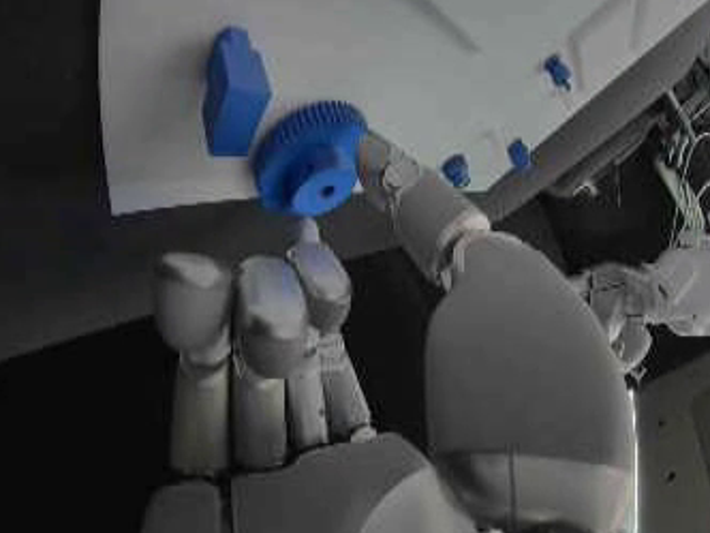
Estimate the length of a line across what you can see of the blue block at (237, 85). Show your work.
Physical size ~ 3.1 cm
Edges: (231, 156), (243, 30)
Size in pixels = sqrt((243 - 231)**2 + (156 - 30)**2) = 127 px
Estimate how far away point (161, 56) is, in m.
0.07
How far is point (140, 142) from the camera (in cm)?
8.1
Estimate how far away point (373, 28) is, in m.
0.10
